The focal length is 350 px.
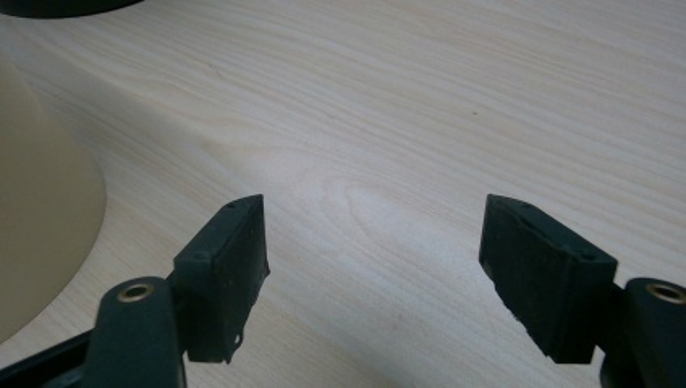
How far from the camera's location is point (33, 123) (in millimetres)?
140

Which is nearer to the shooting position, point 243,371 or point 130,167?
point 243,371

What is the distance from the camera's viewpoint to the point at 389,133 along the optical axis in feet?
0.690

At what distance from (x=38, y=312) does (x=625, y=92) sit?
35.4 cm

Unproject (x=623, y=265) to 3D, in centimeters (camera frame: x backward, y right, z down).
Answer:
(-16.7, 13.5, 3.5)

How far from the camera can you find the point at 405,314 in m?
0.152

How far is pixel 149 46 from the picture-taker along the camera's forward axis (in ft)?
0.827

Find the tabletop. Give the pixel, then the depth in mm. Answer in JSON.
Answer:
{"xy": [421, 104], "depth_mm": 225}

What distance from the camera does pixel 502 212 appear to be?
9.0 centimetres

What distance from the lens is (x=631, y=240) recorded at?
0.175 m

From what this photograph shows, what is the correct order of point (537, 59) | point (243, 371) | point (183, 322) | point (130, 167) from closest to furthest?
1. point (183, 322)
2. point (243, 371)
3. point (130, 167)
4. point (537, 59)

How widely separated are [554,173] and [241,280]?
187 millimetres

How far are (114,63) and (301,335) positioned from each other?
225 mm

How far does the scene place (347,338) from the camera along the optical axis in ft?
0.479

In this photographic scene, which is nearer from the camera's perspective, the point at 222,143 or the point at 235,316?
the point at 235,316

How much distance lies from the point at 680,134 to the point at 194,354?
0.288 meters

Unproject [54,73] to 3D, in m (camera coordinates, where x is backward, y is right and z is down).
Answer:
(-0.233, -0.193, -0.080)

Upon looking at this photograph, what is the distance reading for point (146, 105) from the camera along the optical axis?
0.218 m
